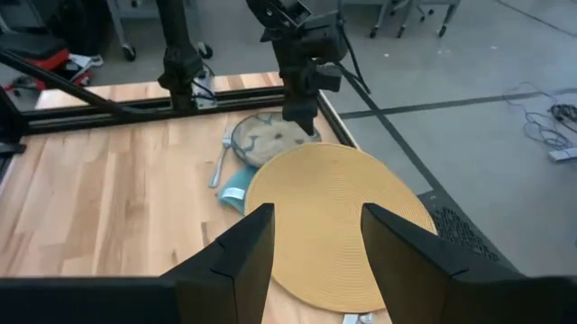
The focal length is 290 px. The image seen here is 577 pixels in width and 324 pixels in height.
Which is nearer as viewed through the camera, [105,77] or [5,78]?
[5,78]

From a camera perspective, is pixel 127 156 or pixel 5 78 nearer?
pixel 127 156

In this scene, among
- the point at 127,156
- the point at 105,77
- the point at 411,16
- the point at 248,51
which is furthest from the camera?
the point at 411,16

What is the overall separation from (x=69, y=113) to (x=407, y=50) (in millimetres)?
3162

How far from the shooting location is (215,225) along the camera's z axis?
0.55 meters

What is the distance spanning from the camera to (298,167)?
0.62 m

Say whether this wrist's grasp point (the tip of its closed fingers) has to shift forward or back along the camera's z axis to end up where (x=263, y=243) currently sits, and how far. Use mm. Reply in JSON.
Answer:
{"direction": "back", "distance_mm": 28}

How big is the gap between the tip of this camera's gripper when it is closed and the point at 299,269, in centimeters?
42.3

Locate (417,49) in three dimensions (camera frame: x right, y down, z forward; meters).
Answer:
(1.372, -1.241, 3.122)

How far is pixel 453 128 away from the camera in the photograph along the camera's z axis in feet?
7.22

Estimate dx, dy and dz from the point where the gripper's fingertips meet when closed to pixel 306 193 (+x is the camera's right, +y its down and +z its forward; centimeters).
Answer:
(2.1, 3.9, 48.7)

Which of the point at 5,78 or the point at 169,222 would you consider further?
the point at 5,78

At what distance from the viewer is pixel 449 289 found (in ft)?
0.19

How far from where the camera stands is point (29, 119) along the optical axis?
2.231 feet

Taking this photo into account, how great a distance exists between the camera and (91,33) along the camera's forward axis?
2355 mm

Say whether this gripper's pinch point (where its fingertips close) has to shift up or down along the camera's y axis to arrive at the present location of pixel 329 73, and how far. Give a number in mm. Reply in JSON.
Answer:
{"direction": "up", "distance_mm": 193}

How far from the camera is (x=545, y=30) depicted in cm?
383.6

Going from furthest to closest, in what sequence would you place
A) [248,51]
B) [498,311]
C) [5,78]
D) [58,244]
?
[248,51], [5,78], [58,244], [498,311]

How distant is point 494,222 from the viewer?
161.3 centimetres

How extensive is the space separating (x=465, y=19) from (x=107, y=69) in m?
4.29

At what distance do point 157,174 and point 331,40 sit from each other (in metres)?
0.44

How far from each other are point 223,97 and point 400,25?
11.135ft

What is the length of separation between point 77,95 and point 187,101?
232 mm

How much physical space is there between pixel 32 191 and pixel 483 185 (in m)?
2.11

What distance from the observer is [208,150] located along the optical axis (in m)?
0.68

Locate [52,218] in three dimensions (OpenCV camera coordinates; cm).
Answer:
(-43.5, 9.7, 52.9)

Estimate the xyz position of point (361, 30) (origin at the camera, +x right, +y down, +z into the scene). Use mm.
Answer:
(827, -1562, 3358)
